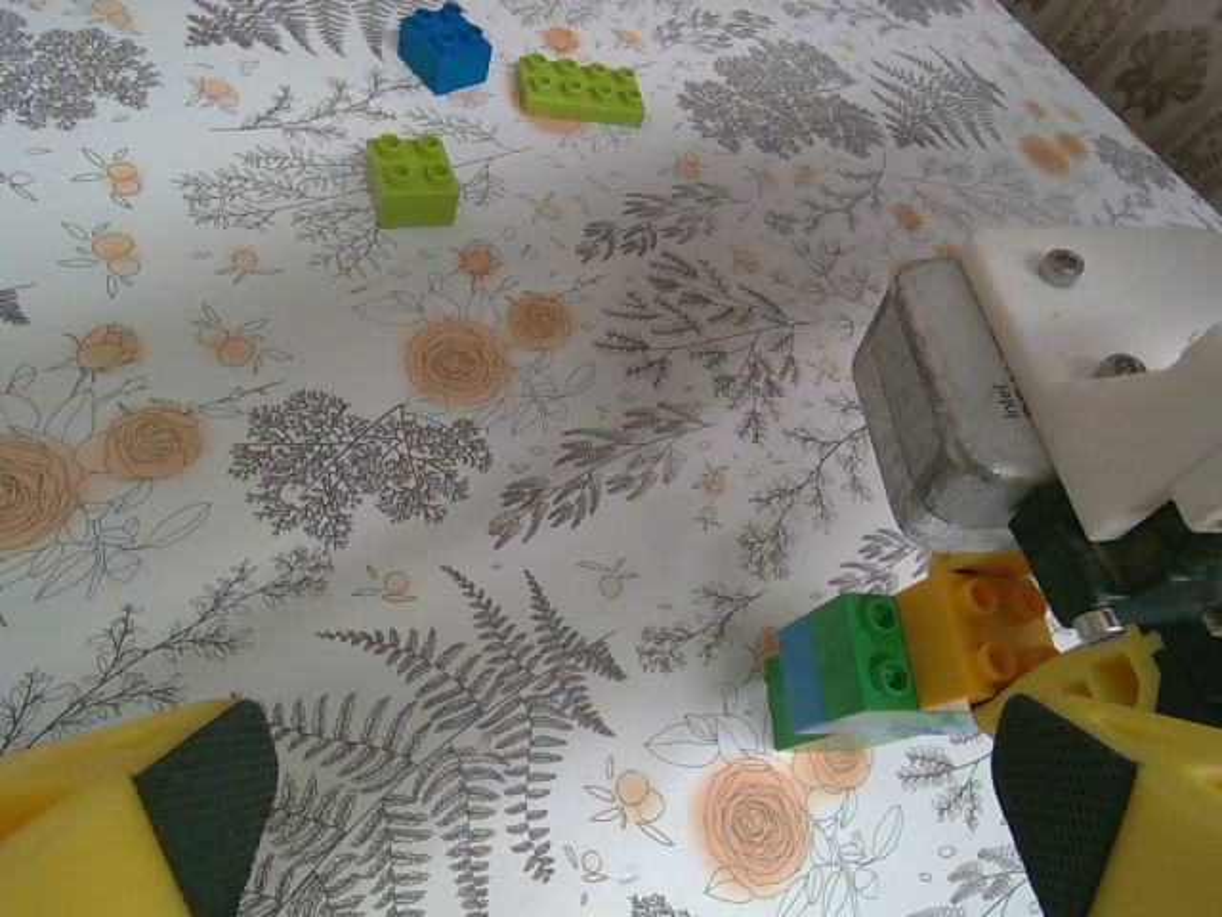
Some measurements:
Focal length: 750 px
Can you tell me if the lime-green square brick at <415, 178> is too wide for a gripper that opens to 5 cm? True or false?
false
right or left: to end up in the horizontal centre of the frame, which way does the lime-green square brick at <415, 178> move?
right
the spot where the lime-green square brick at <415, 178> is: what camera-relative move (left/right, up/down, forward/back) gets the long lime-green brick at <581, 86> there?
6.4 cm to the left, 7.3 cm down, 7.1 cm back
